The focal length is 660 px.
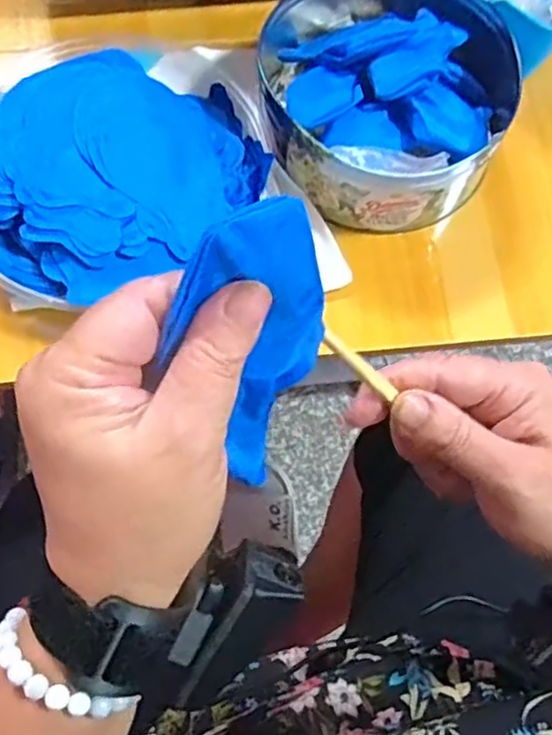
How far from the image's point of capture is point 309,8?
569 mm

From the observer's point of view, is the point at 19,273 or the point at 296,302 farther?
the point at 19,273

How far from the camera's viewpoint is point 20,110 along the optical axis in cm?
47.8

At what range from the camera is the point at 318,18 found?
573 mm

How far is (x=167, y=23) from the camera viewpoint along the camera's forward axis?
0.58 metres

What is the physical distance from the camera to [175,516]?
0.21 m

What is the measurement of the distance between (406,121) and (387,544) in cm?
33.4

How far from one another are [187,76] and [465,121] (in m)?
0.23

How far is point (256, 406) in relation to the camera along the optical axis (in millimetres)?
231

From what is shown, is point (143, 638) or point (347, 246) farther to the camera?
point (347, 246)

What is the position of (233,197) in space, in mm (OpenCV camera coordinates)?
(-32, -128, 507)

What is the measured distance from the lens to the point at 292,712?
30.6 cm

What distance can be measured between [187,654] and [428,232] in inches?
15.13

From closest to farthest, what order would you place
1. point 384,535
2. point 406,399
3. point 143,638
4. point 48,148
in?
point 143,638, point 406,399, point 48,148, point 384,535

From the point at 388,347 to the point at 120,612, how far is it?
0.32 metres

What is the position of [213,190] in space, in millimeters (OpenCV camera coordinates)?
(-46, -132, 502)

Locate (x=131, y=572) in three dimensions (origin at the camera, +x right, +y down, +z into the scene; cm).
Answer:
(-4.7, 6.6, 20.9)

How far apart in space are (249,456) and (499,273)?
34.5cm

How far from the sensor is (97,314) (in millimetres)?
210

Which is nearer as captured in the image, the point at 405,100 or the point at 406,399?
the point at 406,399

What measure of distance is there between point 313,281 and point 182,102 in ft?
1.14

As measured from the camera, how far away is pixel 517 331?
0.49m

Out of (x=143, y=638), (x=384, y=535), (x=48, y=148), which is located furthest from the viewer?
(x=384, y=535)
